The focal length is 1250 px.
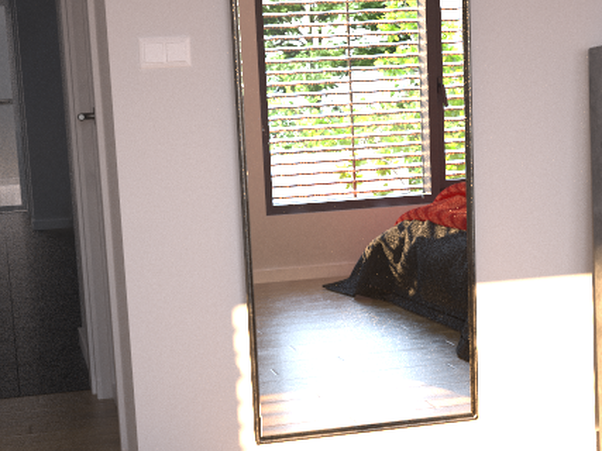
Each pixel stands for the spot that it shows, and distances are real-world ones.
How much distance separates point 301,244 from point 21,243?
6.76m

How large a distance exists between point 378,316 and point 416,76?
27.3 inches

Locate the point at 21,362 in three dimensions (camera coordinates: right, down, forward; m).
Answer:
(-1.25, 0.61, 5.53)

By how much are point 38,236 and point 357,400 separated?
23.4ft

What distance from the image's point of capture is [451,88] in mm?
3606

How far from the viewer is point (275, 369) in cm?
357

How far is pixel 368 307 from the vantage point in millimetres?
3614

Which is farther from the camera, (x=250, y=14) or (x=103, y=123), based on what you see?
(x=103, y=123)

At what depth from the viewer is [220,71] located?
11.3 feet

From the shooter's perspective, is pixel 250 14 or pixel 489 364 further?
pixel 489 364

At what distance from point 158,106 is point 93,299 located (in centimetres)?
154

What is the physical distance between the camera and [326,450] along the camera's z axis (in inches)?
143

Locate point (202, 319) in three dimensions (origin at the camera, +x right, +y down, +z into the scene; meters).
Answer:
(-0.28, 0.27, 3.51)

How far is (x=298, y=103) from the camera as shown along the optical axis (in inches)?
138

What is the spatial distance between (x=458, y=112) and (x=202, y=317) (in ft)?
3.09

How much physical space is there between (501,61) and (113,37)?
3.65 feet

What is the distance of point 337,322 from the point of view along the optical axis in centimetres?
359

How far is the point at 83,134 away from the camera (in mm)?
4703

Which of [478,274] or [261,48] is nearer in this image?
[261,48]

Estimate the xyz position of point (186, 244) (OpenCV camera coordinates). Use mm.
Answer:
(-319, 54, 3483)

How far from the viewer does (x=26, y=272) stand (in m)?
8.29
